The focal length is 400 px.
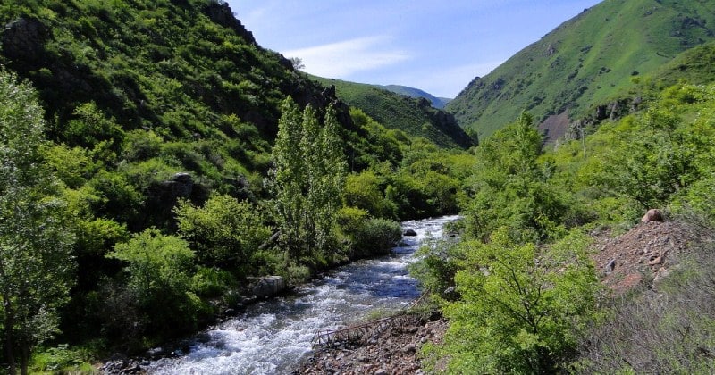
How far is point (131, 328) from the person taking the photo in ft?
62.1

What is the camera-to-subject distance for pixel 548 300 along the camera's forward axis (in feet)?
27.1

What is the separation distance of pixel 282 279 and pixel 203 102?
3939 cm

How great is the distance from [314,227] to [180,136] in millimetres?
20391

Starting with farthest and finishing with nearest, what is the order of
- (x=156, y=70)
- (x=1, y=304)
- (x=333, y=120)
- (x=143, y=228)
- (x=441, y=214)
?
(x=441, y=214), (x=156, y=70), (x=333, y=120), (x=143, y=228), (x=1, y=304)

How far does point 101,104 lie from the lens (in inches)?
1522

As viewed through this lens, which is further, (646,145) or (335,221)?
(335,221)

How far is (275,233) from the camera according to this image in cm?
3469

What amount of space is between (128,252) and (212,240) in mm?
7352

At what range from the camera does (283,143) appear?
31406mm

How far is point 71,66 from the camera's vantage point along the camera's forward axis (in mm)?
39125

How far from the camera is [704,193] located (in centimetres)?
993

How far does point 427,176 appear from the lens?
238 ft

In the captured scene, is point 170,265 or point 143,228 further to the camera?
point 143,228

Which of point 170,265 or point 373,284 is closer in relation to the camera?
point 170,265

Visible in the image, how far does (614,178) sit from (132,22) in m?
68.1

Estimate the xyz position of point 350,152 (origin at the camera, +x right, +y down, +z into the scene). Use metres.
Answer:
(-1.35, -7.10, 79.94)

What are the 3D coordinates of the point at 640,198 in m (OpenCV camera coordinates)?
(11.19, 0.44, 15.71)

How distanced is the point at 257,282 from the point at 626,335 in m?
22.7

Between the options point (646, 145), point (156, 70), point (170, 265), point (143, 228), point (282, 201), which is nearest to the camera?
point (646, 145)

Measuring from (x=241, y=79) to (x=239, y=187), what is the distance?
129ft

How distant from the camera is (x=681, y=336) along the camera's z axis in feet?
20.7

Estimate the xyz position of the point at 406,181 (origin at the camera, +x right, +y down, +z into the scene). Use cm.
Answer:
(835, -100, 6806)
